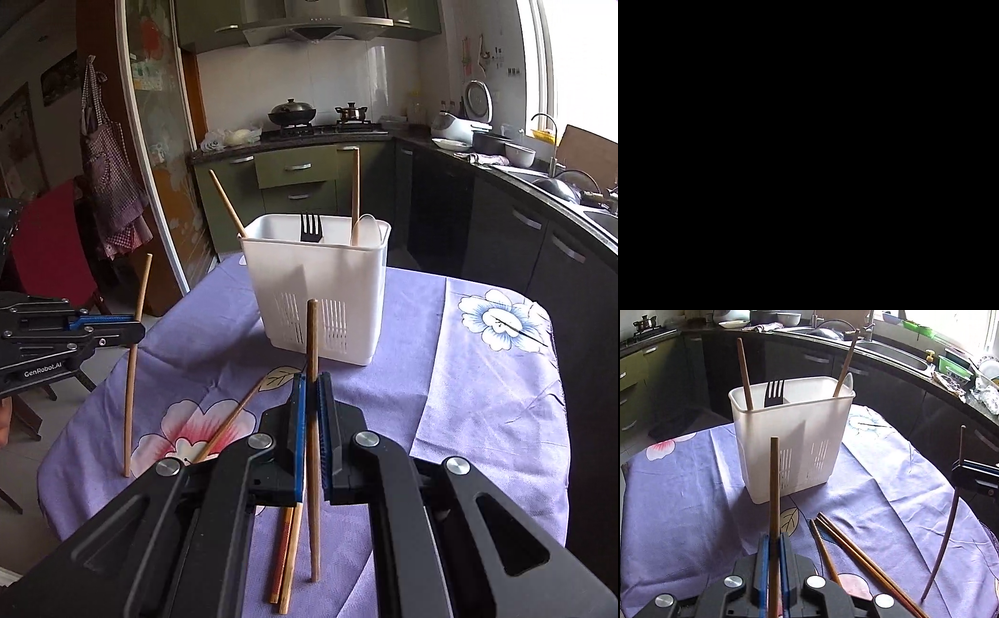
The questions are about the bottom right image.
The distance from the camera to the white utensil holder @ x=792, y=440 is 10.1 inches.
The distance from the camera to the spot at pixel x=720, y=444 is 15.7 inches.
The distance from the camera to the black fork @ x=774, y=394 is 10.6 inches.
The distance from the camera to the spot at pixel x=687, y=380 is 61.2 inches.
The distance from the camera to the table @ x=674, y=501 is 11.4 inches.
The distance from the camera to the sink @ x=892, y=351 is 41.5 inches.
